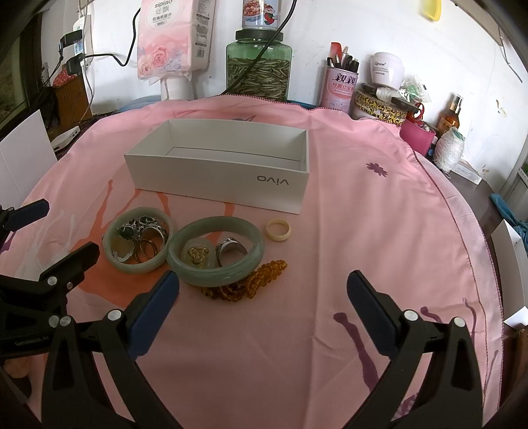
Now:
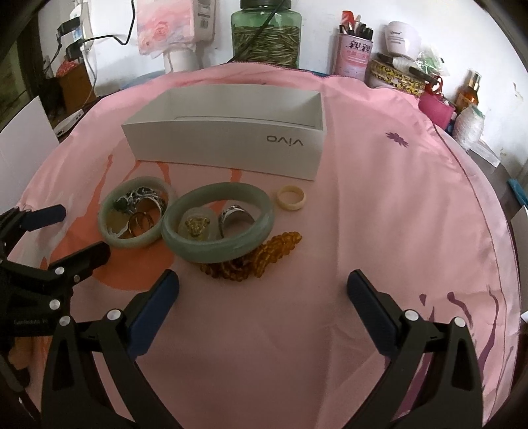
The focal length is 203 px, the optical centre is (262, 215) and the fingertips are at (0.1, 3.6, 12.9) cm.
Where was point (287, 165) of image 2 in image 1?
[275, 200]
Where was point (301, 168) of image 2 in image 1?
[286, 203]
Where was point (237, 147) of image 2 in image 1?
[230, 183]
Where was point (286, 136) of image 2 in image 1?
[274, 177]
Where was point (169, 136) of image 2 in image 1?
[170, 170]
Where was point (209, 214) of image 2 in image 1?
[207, 244]
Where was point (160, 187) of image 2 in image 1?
[161, 217]
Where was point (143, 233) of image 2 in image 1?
[148, 260]
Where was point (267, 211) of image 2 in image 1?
[258, 242]
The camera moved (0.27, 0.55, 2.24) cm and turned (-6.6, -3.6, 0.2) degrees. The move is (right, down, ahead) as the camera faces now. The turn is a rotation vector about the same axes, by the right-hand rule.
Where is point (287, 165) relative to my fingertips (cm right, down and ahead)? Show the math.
Match in image 1: (275, 200)
Lens distortion: too large to triangulate
Estimated depth ≈ 15.4 cm
Right of the camera = (x - centre x) × depth / focal length = (287 - 262) × 15.4 / 203 = 1.9 cm
Down from the camera = (y - centre y) × depth / focal length = (165 - 215) × 15.4 / 203 = -3.8 cm
Offset = (right, down, depth) - fingertips = (1.9, -3.8, 15.4) - (0.1, 3.6, 12.9) = (1.8, -7.4, 2.5) cm
Between the fingers? no
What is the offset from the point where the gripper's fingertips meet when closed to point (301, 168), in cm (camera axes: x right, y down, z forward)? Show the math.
Match in image 1: (286, 203)
Lens distortion: too large to triangulate
Estimated depth ≈ 15.4 cm
Right of the camera = (x - centre x) × depth / focal length = (301 - 262) × 15.4 / 203 = 3.0 cm
Down from the camera = (y - centre y) × depth / focal length = (168 - 215) × 15.4 / 203 = -3.6 cm
Offset = (right, down, depth) - fingertips = (3.0, -3.6, 15.4) - (0.1, 3.6, 12.9) = (2.9, -7.2, 2.5) cm
Between the fingers? no
